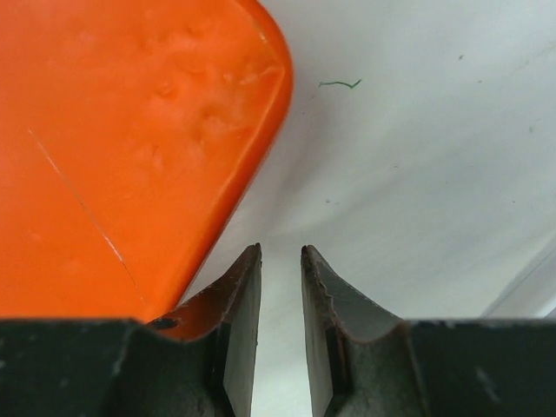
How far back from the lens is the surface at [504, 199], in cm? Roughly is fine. 17 cm
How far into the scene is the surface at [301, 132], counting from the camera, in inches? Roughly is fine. 6 in
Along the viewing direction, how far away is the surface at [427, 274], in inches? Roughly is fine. 7 in
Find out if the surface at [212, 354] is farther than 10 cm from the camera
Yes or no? No
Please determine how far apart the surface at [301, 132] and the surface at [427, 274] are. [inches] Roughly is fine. 4 in
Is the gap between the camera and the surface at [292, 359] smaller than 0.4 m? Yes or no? Yes
